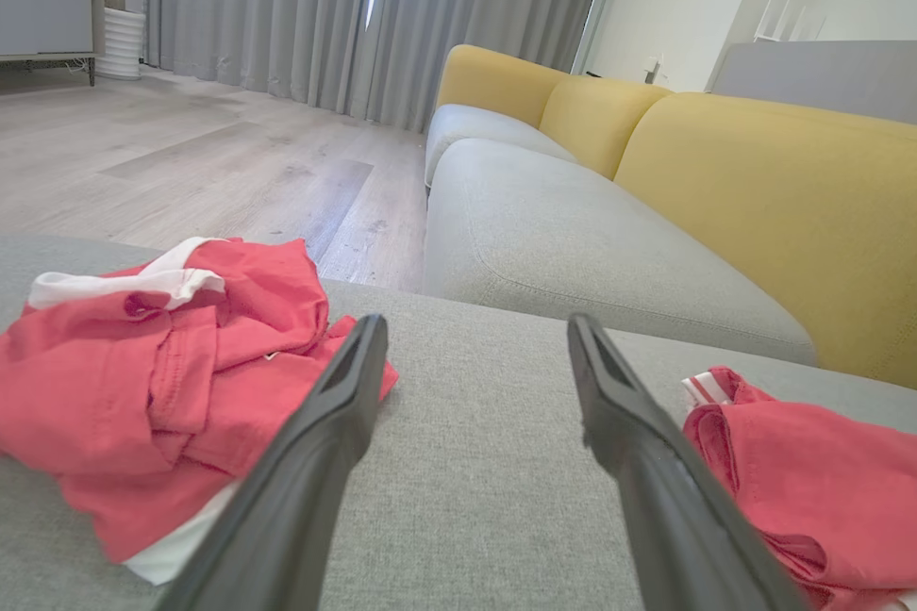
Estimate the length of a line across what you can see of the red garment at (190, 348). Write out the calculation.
Physical span ≈ 15.0 cm
Endpoints: (33, 468), (309, 258)
Span in the image = sqrt((309 - 33)^2 + (468 - 258)^2) = 347 px
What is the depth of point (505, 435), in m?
0.244
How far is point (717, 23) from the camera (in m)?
1.686
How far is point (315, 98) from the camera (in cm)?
331.5
